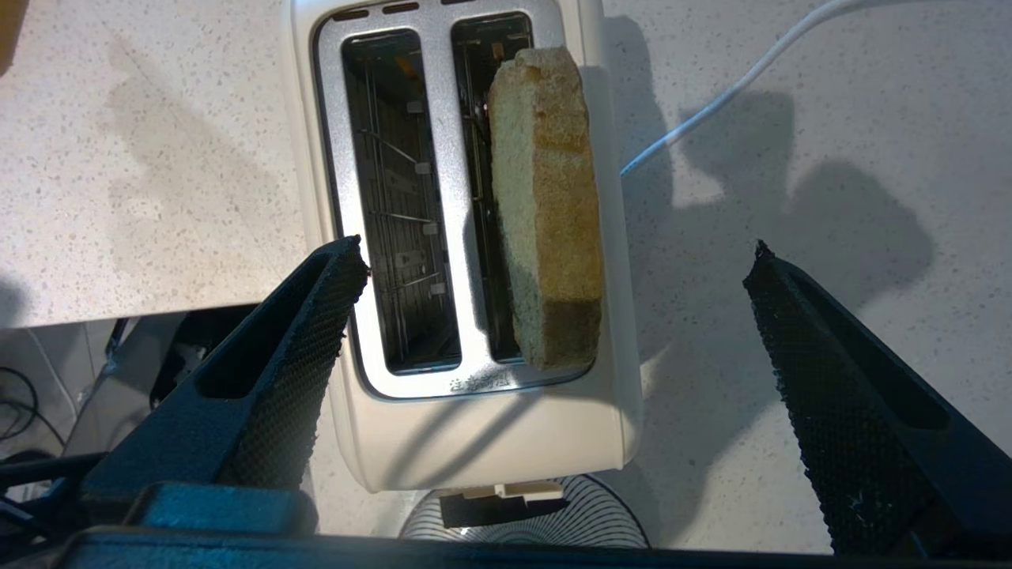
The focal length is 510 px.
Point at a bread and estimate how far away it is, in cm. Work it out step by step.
Position in the image: (545, 213)
Edges: (527, 48), (565, 369)
Apparent size = √((565 − 527)² + (369 − 48)²) = 323 px
Actual size ≈ 8.8 cm
Distance = focal length × actual size ÷ apparent size = 510 × 8.8 ÷ 323 = 13.9 cm
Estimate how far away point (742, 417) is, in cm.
36.8
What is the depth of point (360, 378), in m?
0.202
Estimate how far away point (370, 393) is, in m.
0.202
